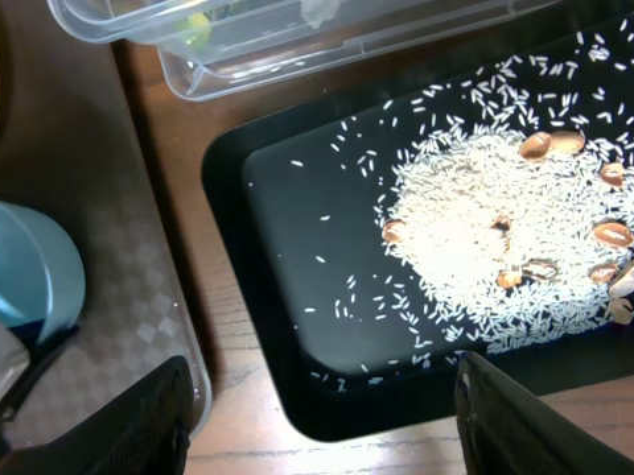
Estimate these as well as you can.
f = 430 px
Q1. Compute the depth of the point at (528, 294) in camera coordinates. In centimetres, please. Leave out the unit.
A1. 25.4

Q2. For this photo, is the point at (239, 358) or the point at (575, 354) closer to the camera?
A2. point at (575, 354)

Q3. what is distance of the point at (394, 389) to the camera
In centimetres, please. Leave out the unit.
A3. 27.1

Q4. I need the actual distance from the point at (551, 94) to the point at (239, 358), not the on-screen one. In centimetres, please. Leave out the unit.
A4. 25.2

Q5. Which is more close to camera, the point at (551, 94) or the point at (8, 281)?
A5. point at (551, 94)

